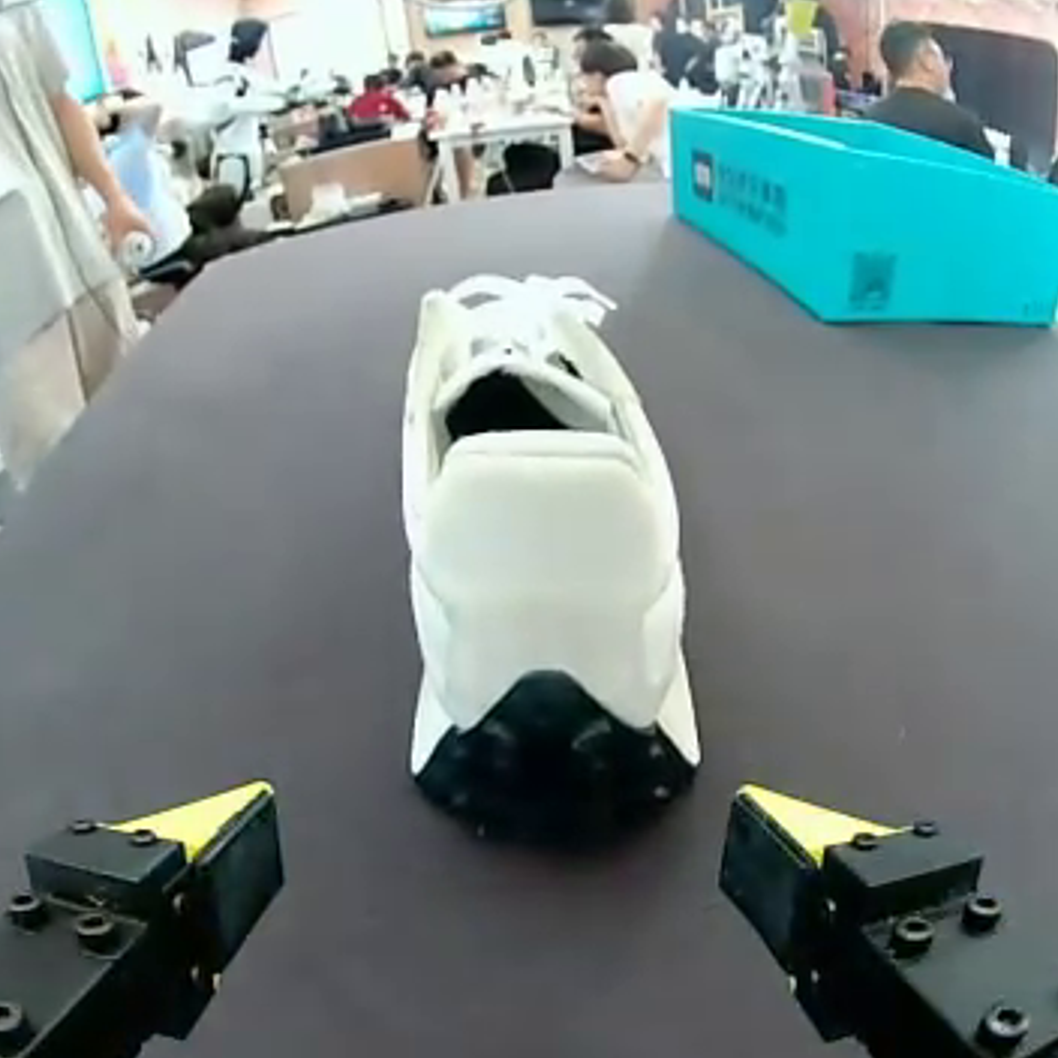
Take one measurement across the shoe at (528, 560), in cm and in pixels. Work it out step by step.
True size ≈ 5.5 cm
Edge pixels: (409, 564), (680, 556)
Size in pixels = √((680 − 409)² + (564 − 556)²) = 271 px
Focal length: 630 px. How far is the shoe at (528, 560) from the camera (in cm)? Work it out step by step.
Depth = focal length × true size ÷ size in pixels = 630 × 5.5 ÷ 271 = 12.8 cm
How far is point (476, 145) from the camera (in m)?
2.220
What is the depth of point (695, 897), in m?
0.162
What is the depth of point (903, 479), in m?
0.280
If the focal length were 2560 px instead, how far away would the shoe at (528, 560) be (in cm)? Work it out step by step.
Depth = focal length × true size ÷ size in pixels = 2560 × 5.5 ÷ 271 = 52.0 cm
